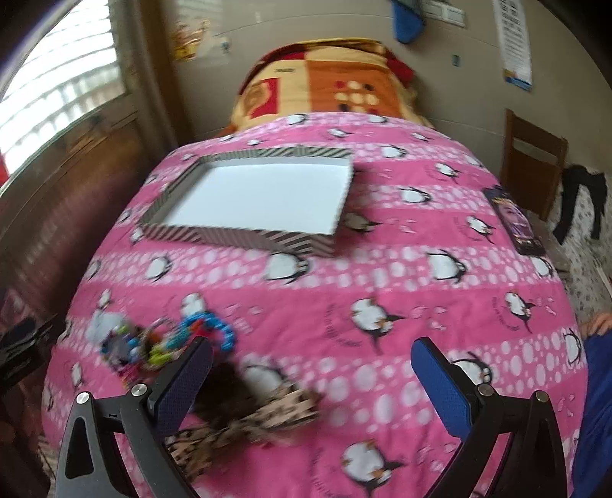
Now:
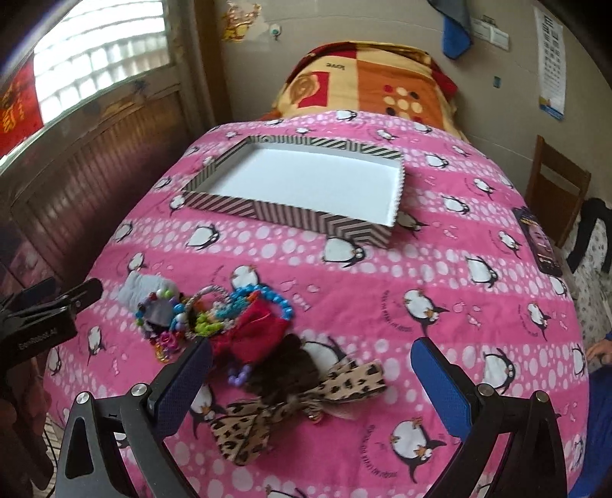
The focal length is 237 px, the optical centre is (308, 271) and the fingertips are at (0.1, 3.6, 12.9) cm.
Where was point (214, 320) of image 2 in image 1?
[165, 351]
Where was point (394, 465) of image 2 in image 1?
[347, 488]
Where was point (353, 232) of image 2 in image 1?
[294, 245]
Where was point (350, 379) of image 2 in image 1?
[282, 406]
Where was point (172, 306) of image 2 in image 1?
[126, 341]
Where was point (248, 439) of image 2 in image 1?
[195, 463]
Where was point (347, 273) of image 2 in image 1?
[289, 290]
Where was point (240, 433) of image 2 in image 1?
[189, 457]
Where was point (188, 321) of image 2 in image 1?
[145, 353]
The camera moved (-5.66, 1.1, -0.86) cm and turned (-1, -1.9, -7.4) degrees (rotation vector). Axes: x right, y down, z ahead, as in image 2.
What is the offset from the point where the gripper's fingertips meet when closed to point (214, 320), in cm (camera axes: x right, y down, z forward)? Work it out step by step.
Match in image 1: (165, 351)
Lens distortion: too large to triangulate
Estimated depth ~ 20.9 cm
Right of the camera ~ -8.9 cm
Down from the camera ~ 4.6 cm
Offset = (right, down, depth) - fingertips = (-8.9, 4.6, 20.9) - (0.1, 3.6, 12.9) = (-9.0, 1.0, 8.0) cm
Between the fingers? no
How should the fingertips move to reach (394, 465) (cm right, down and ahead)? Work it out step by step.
Match in image 1: (347, 488)
Lens distortion: too large to triangulate
Estimated depth ~ 13.5 cm
Right of the camera ~ 7.0 cm
Down from the camera ~ 15.8 cm
Offset = (right, down, depth) - fingertips = (7.0, 15.8, 13.5) - (0.1, 3.6, 12.9) = (6.9, 12.2, 0.6) cm
Between the fingers? no
